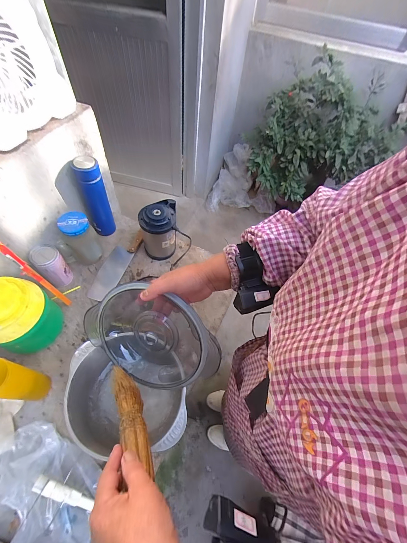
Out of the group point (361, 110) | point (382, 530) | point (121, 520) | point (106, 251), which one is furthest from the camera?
point (361, 110)

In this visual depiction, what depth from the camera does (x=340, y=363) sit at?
0.155 meters

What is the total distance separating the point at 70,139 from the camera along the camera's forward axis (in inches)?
23.32

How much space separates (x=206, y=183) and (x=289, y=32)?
92.8 centimetres

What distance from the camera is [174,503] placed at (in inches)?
33.88

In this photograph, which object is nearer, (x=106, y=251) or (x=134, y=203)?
(x=106, y=251)

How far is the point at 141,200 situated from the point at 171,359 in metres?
1.757

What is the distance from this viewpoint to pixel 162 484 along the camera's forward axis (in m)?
0.884

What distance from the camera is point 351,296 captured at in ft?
0.622

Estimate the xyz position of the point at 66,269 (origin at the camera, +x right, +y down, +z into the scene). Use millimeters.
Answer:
(-387, 0, 634)

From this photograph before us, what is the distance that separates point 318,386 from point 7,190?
0.641 m

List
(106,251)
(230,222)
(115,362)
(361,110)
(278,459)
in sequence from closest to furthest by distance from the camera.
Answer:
(278,459) < (115,362) < (106,251) < (361,110) < (230,222)

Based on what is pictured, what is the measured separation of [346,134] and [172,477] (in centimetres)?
175.4

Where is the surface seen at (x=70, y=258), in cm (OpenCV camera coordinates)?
(-39.7, -3.1, 67.3)

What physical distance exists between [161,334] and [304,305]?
29.5 cm

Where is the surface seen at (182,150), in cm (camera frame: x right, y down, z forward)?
(-15.5, -81.8, 169.0)

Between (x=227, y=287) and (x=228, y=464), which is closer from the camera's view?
(x=227, y=287)

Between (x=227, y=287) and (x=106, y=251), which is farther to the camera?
(x=106, y=251)

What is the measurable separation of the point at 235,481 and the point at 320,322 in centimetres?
113.4

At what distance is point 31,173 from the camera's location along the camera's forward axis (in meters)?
0.517

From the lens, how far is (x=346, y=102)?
3.729 feet

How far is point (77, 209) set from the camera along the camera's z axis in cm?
66.9

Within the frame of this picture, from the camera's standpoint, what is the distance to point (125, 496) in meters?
0.207
